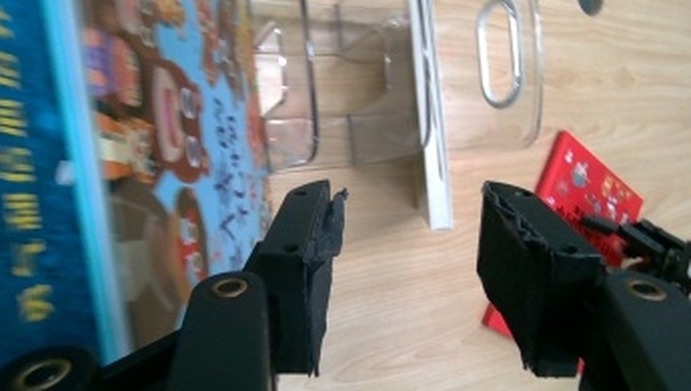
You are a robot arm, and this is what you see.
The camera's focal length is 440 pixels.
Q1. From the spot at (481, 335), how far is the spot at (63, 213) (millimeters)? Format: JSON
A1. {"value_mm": 448}

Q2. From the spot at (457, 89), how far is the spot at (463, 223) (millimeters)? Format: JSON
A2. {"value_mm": 144}

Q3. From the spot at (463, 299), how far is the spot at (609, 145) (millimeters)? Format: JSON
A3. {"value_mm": 297}

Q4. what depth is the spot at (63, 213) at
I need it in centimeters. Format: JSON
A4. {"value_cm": 9.7}

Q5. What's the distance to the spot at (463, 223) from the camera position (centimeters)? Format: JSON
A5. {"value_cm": 45.4}

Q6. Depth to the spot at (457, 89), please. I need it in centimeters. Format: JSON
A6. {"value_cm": 38.3}

